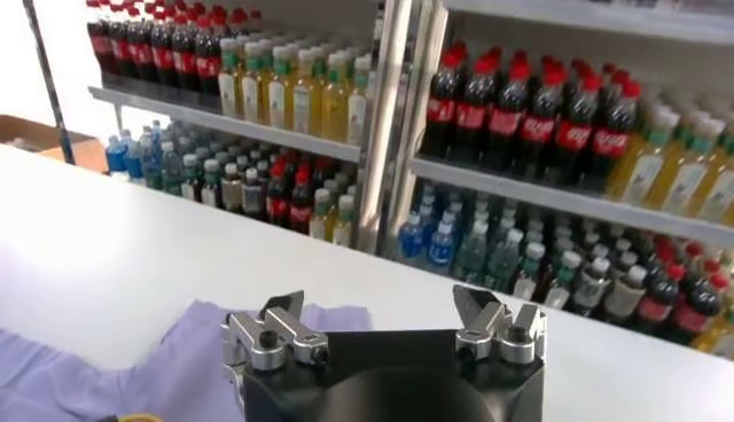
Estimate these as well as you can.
The surface at 200,282 lies at roughly 331 millimeters from the camera.
The surface at 1,134 lies at roughly 2108 millimeters from the camera.
The surface at 538,248 lies at roughly 875 millimeters from the camera.
The surface at 709,268 lies at roughly 817 millimeters from the camera.
